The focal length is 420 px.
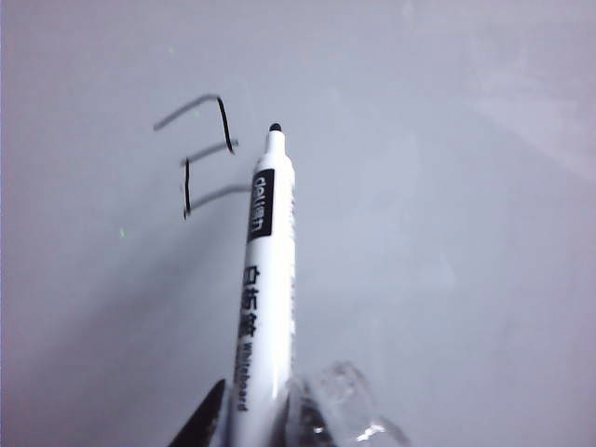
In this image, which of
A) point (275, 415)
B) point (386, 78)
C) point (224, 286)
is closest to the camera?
point (275, 415)

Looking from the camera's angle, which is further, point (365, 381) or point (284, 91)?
point (365, 381)

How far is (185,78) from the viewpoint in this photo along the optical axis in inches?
9.01

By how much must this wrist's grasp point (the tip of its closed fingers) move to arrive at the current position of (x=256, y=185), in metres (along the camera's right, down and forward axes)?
(-0.006, -0.049, 0.040)

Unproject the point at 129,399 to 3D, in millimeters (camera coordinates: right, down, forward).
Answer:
(-142, 145, 350)

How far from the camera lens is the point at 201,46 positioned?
225 millimetres

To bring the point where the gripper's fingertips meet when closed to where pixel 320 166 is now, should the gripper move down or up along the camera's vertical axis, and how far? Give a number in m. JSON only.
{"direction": "up", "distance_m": 0.069}

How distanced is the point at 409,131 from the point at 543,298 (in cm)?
13.2

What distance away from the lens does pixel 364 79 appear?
218mm

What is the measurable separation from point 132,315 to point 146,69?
0.567 feet

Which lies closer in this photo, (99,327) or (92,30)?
(92,30)

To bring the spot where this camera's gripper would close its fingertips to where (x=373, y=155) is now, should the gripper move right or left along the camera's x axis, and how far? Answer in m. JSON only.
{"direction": "right", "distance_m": 0.047}

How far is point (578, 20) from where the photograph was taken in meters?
0.202

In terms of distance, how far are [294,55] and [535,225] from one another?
0.160 meters

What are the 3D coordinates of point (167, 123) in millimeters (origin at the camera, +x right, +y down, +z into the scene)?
(-77, -56, 239)

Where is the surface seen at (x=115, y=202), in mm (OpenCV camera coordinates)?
(-118, -12, 266)

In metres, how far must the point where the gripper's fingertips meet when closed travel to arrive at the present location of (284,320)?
0.018

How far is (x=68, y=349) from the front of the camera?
13.09 inches

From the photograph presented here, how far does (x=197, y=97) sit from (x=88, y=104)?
0.213ft

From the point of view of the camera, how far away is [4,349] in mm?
343

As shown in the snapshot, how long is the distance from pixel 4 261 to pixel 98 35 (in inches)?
6.96

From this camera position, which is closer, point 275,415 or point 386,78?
point 275,415

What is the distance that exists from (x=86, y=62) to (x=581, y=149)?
26.5 centimetres

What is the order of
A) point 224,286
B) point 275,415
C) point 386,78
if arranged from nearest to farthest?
point 275,415 < point 386,78 < point 224,286

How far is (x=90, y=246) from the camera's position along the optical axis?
284 mm

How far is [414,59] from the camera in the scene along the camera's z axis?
21.3cm

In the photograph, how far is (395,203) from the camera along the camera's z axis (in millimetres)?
241
